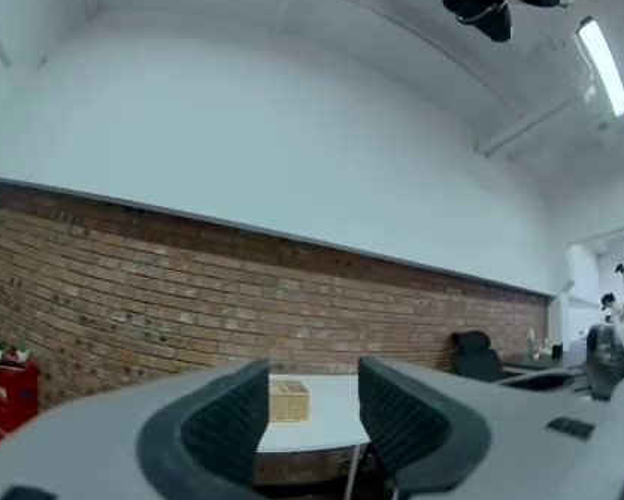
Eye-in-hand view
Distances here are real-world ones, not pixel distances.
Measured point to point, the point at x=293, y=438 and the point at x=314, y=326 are 25.5 inches apart.
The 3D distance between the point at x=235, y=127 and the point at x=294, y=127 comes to 12.9 inches.
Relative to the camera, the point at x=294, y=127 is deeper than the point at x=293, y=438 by 28.0 inches.
